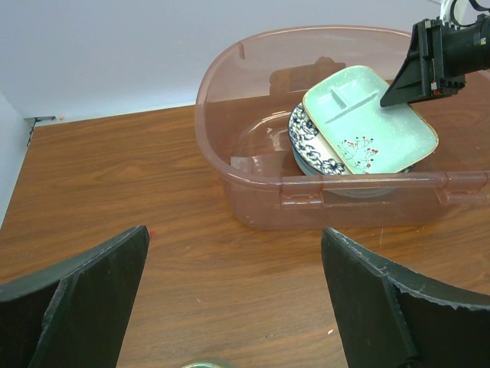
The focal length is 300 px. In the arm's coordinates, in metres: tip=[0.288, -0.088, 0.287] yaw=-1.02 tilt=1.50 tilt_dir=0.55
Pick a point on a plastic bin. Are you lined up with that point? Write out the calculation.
Plastic bin: pixel (256, 82)
Where the gripper would land if lowered vertically: (249, 343)
Error right in the picture ≈ 0.018 m
Error up in the picture ≈ 0.401 m
Picture right, in the arm's axes = (cos(yaw), sin(yaw)) = (cos(-1.02), sin(-1.02)) = (0.523, -0.852)
Picture up, in the arm's axes = (-sin(yaw), cos(yaw)) = (0.852, 0.523)
Move = error right × picture right + error up × picture up = 0.018 × (0.523, -0.852) + 0.401 × (0.852, 0.523) = (0.351, 0.194) m
Target = tip + move = (0.288, -0.088) + (0.351, 0.194) = (0.639, 0.106) m
Distance to move = √(0.351² + 0.194²) = 0.401 m
Lined up (within 0.02 m)? 0.401 ≥ 0.02, so no
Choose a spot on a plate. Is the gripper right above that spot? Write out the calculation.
Plate: pixel (377, 139)
Where the gripper would land if lowered vertically: (249, 343)
Error right in the picture ≈ 0.211 m
Error up in the picture ≈ 0.282 m
Picture right, in the arm's axes = (cos(yaw), sin(yaw)) = (cos(-1.02), sin(-1.02)) = (0.523, -0.852)
Picture up, in the arm's axes = (-sin(yaw), cos(yaw)) = (0.852, 0.523)
Move = error right × picture right + error up × picture up = 0.211 × (0.523, -0.852) + 0.282 × (0.852, 0.523) = (0.351, -0.032) m
Target = tip + move = (0.288, -0.088) + (0.351, -0.032) = (0.639, -0.120) m
Distance to move = √(0.351² + (-0.032)²) = 0.352 m
Lined up (within 0.02 m)? 0.352 ≥ 0.02, so no
